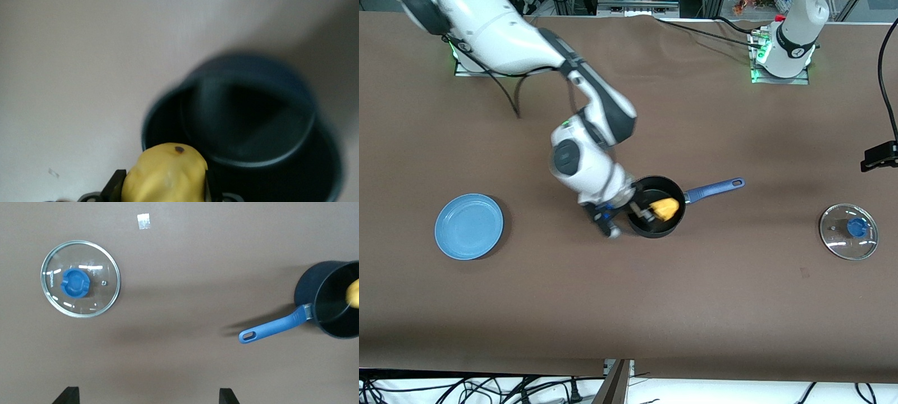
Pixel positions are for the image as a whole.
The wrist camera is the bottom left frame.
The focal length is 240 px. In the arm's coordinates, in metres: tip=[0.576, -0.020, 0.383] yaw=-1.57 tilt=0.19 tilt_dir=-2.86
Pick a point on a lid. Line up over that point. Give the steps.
Lid: at (81, 287)
Going straight down, the gripper lands at: (151, 284)
Error right in the image ≈ -0.143 m
Error up in the image ≈ 0.007 m
Image right, in the arm's axes = (cos(yaw), sin(yaw)) = (cos(-1.57), sin(-1.57)) = (0.001, -1.000)
Image up, in the arm's axes = (-sin(yaw), cos(yaw)) = (1.000, 0.001)
Move = error right × image right + error up × image up = -0.143 × (0.001, -1.000) + 0.007 × (1.000, 0.001) = (0.007, 0.143) m
Goal = tip + move = (0.576, -0.020) + (0.007, 0.143) = (0.583, 0.123) m
Length of the move = √(0.007² + 0.143²) = 0.143 m
Lined up already (within 0.02 m)? 0.143 ≥ 0.02, so no
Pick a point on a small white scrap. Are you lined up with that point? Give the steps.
Small white scrap: at (144, 221)
Going straight down, the gripper lands at: (151, 284)
Error right in the image ≈ -0.013 m
Error up in the image ≈ 0.135 m
Image right, in the arm's axes = (cos(yaw), sin(yaw)) = (cos(-1.57), sin(-1.57)) = (0.001, -1.000)
Image up, in the arm's axes = (-sin(yaw), cos(yaw)) = (1.000, 0.001)
Move = error right × image right + error up × image up = -0.013 × (0.001, -1.000) + 0.135 × (1.000, 0.001) = (0.135, 0.013) m
Goal = tip + move = (0.576, -0.020) + (0.135, 0.013) = (0.711, -0.007) m
Length of the move = √(0.135² + 0.013²) = 0.136 m
Lined up (within 0.02 m)? 0.136 ≥ 0.02, so no
